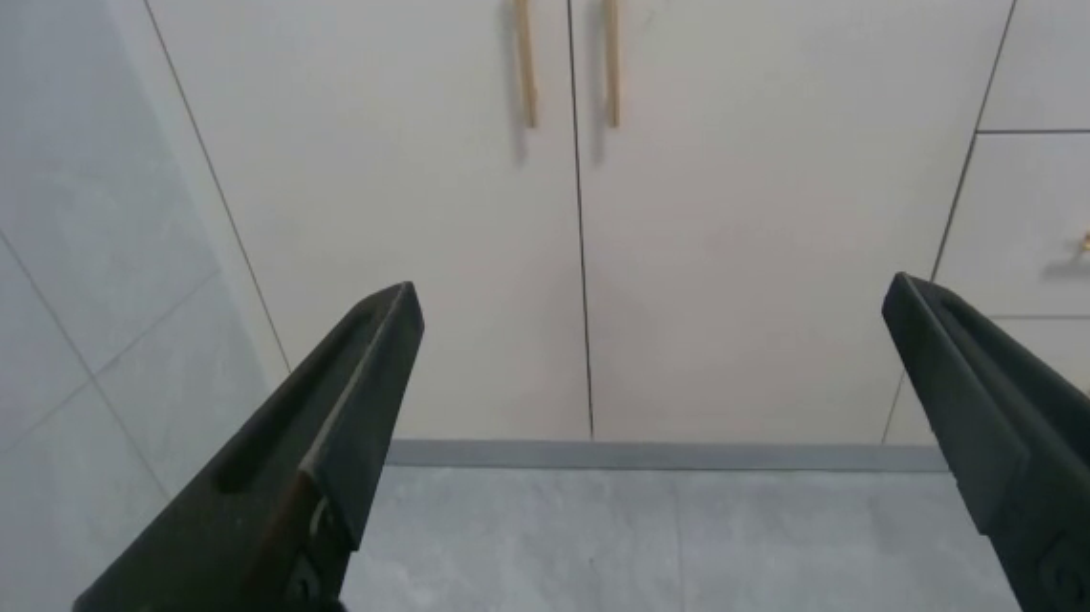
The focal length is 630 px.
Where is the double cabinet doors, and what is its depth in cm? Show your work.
Location: (565, 148)
Endpoints: (230, 209), (949, 209)
Size in pixels = 949 - 230 = 719 px
Real size ≈ 80.7 cm
Depth = focal length * real size / size in pixels = 630 * 80.7 / 719 = 70.7 cm
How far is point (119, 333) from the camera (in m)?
0.614
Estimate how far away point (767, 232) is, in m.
0.700
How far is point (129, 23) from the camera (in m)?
0.601
